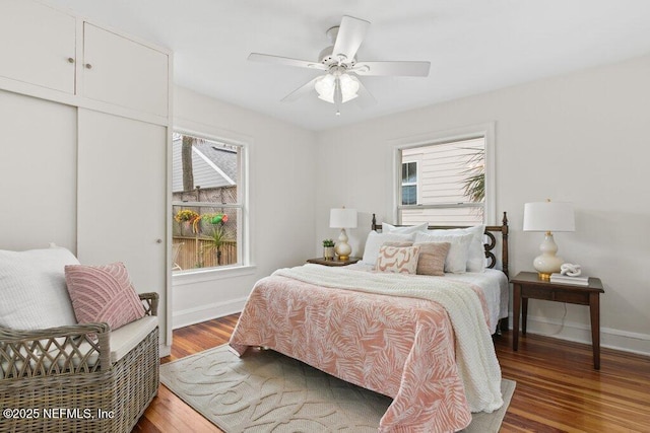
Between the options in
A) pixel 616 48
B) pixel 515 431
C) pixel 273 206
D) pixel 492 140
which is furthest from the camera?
pixel 273 206

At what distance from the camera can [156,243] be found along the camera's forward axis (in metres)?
2.73

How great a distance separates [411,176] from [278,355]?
2.74 metres

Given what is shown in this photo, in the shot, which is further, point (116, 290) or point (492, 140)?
point (492, 140)

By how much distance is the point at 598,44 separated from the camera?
2.63 m

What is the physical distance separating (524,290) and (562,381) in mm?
754

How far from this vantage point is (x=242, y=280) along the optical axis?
416cm

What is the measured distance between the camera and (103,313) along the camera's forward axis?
1.82 metres

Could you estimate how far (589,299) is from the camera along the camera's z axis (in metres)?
2.57

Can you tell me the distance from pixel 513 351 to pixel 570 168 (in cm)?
180

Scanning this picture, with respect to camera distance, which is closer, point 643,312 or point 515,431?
point 515,431

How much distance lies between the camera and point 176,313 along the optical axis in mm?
3486

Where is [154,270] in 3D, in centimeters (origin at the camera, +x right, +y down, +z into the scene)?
(-141, 45, 272)

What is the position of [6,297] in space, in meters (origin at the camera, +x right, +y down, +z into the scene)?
(-1.55, 0.40, 1.60)

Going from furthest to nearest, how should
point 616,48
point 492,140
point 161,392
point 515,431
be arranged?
point 492,140 > point 616,48 > point 161,392 > point 515,431

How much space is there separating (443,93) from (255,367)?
10.9ft

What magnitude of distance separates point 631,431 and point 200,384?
256 centimetres

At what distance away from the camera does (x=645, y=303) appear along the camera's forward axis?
281cm

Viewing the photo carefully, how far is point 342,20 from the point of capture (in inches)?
75.5

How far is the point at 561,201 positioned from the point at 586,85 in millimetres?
1093

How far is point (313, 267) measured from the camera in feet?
10.2

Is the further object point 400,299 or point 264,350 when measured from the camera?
point 264,350

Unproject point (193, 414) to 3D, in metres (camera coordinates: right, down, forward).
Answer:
(-0.78, 1.18, 1.95)
